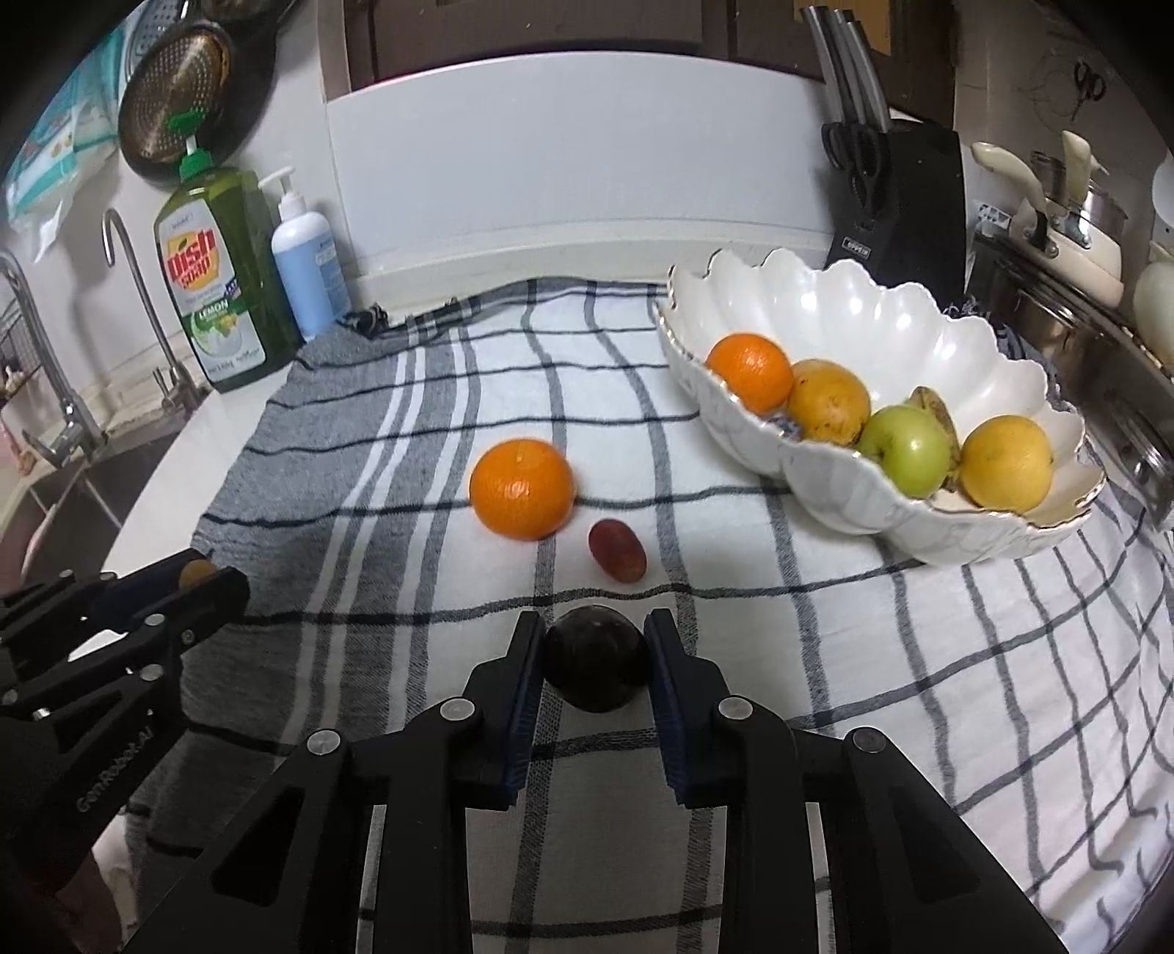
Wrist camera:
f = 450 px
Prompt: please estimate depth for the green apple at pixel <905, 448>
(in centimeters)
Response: 17.0 centimeters

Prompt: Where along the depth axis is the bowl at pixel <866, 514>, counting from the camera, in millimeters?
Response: 146 millimeters

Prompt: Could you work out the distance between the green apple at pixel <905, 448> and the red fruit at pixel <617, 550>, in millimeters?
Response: 139 millimeters

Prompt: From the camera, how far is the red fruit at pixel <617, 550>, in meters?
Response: 0.180 meters

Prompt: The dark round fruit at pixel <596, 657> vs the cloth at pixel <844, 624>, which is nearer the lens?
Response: the dark round fruit

